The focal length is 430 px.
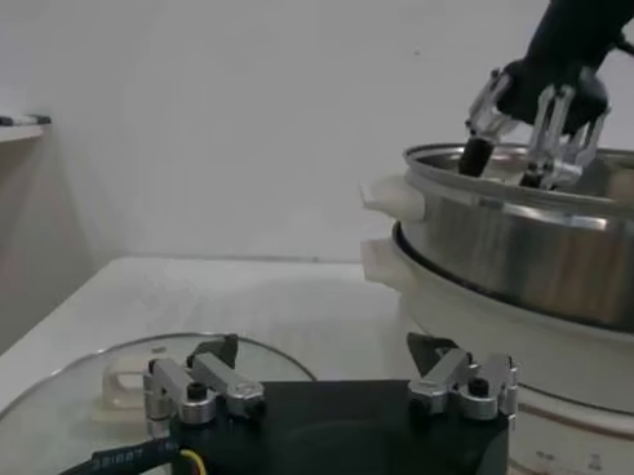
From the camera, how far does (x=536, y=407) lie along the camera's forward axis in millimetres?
278

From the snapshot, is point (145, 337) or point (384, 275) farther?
point (145, 337)

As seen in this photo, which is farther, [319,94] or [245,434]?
[319,94]

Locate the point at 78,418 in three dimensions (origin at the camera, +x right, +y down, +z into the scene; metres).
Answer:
(-0.205, 0.155, 0.352)

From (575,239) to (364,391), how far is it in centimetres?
15.6

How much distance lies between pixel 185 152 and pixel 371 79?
29.8 centimetres

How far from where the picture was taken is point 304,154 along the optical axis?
0.65m

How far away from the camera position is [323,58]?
605mm

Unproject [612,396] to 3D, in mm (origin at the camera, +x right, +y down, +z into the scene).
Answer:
(179, 97, 260)

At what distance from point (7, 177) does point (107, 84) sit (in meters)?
0.23

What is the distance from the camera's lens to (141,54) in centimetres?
59.9

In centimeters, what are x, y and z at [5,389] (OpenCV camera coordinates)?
(-29.3, 14.2, 38.3)

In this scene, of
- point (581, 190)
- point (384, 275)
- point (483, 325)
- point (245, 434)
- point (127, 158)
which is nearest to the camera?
point (245, 434)

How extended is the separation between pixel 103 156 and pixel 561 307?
63.7 cm

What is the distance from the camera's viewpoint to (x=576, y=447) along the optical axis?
269 millimetres

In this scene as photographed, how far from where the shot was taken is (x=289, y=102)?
2.047 feet

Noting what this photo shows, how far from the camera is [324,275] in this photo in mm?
654

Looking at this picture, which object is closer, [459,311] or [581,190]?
[459,311]

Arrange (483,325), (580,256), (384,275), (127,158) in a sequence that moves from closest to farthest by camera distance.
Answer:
(580,256) → (483,325) → (384,275) → (127,158)

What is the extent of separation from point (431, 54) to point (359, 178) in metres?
0.20

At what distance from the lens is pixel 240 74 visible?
0.61 metres

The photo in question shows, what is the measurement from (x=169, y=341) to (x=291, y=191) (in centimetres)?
30.4

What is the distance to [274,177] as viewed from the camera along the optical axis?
25.95 inches
